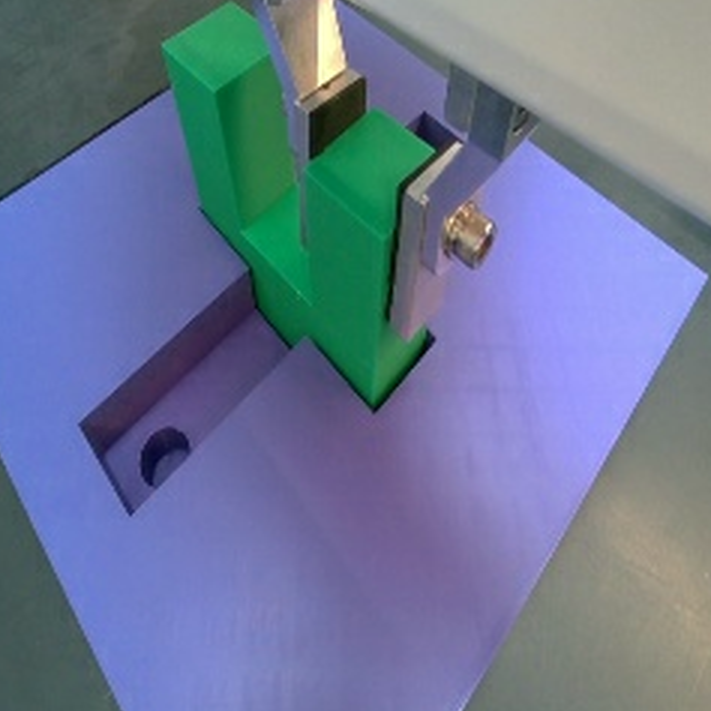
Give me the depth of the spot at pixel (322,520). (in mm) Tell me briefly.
Estimated at 146 millimetres.
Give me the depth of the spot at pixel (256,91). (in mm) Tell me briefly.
Estimated at 159 millimetres.
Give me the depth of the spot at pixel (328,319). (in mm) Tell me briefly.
Estimated at 160 millimetres.
